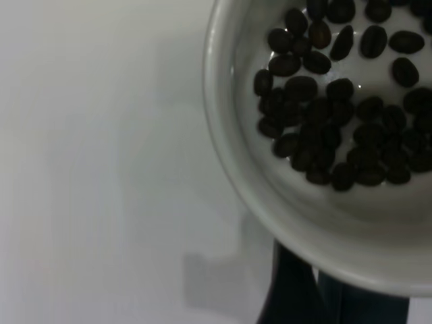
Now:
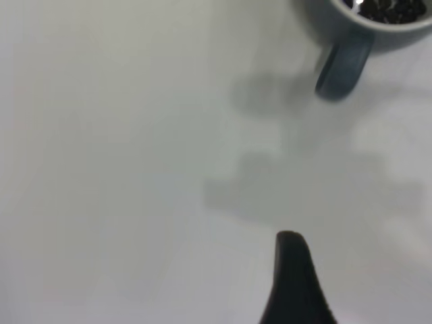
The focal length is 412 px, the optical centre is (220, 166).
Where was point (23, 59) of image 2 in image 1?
out of view
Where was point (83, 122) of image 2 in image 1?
out of view
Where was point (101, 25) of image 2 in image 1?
out of view
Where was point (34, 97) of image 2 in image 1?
out of view
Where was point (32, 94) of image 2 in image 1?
out of view
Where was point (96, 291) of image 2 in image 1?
out of view
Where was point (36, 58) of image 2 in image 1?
out of view
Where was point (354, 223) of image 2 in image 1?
out of view
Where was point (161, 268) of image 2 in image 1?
out of view
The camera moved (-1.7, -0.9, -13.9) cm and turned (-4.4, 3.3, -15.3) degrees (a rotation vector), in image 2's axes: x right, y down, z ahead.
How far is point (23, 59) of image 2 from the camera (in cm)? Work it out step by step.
Match in image 1: out of view, so can't triangulate
Depth ~ 34.6 cm
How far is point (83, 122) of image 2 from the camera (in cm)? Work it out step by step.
Match in image 1: out of view, so can't triangulate
Depth ~ 34.7 cm
